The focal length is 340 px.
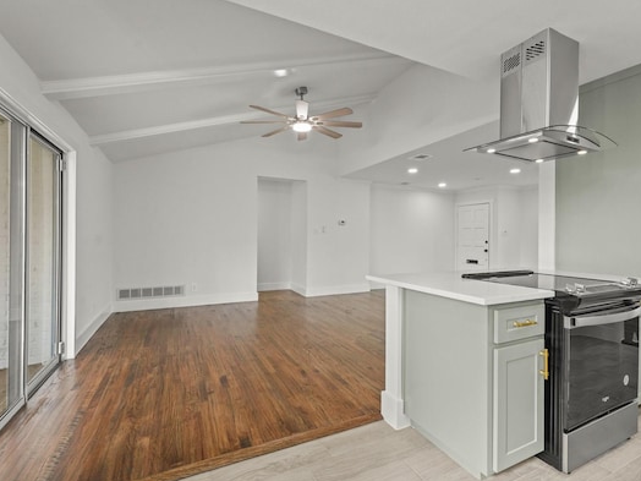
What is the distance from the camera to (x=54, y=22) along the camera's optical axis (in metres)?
1.96

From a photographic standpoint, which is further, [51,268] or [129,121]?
[129,121]

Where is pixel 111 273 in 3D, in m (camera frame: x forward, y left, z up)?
(5.23, 3.10, -0.49)

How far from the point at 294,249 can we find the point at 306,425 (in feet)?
16.8

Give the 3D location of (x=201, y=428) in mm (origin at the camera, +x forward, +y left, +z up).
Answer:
(2123, 723, -1150)

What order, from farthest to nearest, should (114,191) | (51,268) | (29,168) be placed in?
(114,191) > (51,268) > (29,168)

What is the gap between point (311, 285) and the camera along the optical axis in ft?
21.5

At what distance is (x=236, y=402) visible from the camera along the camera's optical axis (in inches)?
97.1

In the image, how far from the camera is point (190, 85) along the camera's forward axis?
2989 mm

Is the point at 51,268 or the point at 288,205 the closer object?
the point at 51,268

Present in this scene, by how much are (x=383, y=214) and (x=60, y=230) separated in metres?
5.79

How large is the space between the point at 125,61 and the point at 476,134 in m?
3.20

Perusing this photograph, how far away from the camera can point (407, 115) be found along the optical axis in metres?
4.38

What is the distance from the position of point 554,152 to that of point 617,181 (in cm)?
63

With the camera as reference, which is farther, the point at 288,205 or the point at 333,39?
the point at 288,205

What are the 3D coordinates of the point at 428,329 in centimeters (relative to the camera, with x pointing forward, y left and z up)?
(192, -62, -51)

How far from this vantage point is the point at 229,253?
6.01 m

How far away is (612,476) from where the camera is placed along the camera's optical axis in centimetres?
164

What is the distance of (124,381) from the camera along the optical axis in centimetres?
286

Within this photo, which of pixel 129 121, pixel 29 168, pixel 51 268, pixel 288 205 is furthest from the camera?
pixel 288 205

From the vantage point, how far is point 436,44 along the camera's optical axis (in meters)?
2.10

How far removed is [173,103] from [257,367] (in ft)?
8.89

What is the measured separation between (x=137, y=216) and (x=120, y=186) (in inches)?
19.6
